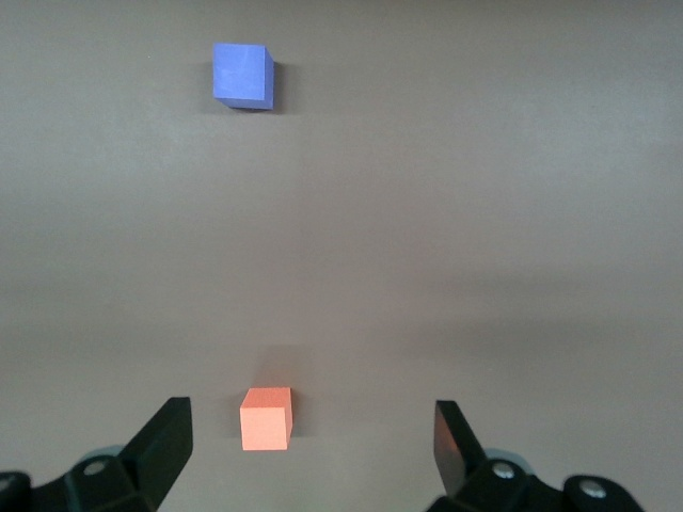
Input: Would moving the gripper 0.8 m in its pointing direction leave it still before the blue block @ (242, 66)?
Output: nope
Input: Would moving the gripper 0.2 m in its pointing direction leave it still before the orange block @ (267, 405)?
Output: yep
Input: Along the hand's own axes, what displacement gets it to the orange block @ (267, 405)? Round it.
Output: left by 0.09 m, down by 0.18 m, forward by 0.37 m
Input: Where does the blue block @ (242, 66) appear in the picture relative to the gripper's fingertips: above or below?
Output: above
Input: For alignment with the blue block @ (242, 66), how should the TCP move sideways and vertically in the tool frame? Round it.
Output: left by 0.10 m, up by 0.24 m
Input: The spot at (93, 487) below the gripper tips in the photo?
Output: yep
